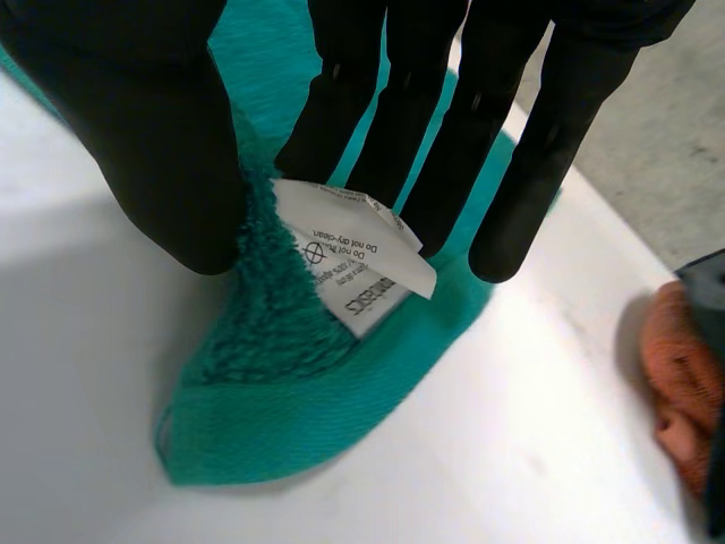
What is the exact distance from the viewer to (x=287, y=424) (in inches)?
4.29

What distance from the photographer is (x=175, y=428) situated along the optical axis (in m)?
0.095

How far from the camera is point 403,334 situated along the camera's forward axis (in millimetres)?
151

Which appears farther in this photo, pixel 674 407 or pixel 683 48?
pixel 683 48

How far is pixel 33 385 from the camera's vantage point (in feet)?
0.276

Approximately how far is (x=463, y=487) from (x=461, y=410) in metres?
0.026

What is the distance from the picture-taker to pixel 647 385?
10.36 inches

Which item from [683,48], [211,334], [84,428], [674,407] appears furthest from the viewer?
[683,48]

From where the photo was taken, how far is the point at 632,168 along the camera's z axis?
544 millimetres

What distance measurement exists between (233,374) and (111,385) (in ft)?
0.085

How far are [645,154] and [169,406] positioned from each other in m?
0.607

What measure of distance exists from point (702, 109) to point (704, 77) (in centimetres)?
3.3

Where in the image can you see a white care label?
(356, 266)

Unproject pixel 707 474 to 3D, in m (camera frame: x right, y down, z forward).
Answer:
(0.158, 0.094, 0.201)

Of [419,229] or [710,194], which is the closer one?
[419,229]

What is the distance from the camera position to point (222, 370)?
0.106m

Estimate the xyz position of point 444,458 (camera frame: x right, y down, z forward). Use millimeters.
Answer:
(26, 58, 135)

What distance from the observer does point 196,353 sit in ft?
0.352

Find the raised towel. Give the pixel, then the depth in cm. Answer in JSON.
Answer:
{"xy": [283, 418], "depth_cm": 10.9}
